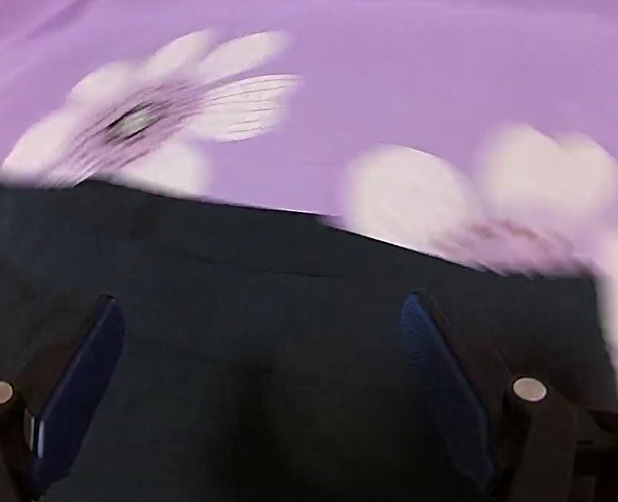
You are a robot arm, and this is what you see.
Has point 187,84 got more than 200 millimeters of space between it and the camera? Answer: yes
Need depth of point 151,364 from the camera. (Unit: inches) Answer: Around 7.9 inches.
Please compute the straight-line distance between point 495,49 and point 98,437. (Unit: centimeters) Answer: About 36.7 centimeters apart.
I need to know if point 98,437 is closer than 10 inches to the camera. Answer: yes
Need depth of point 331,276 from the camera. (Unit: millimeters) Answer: Roughly 210 millimeters from the viewpoint.
